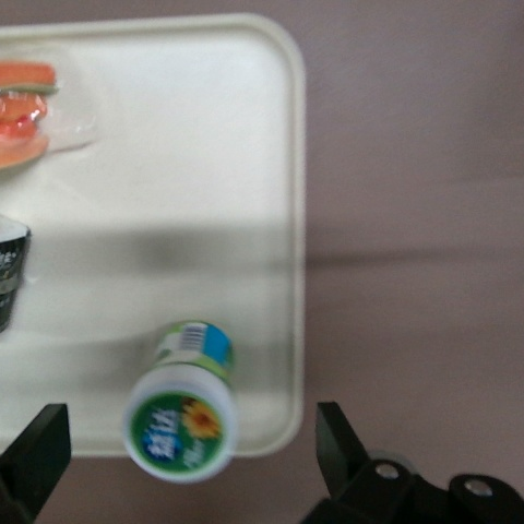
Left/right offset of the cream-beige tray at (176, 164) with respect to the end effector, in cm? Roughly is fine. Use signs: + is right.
-2
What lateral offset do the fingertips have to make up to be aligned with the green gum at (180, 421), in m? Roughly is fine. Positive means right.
-0.01
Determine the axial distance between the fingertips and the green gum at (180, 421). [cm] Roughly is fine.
4
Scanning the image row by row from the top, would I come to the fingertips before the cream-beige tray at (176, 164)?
no
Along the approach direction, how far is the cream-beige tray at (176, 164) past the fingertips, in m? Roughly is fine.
0.11
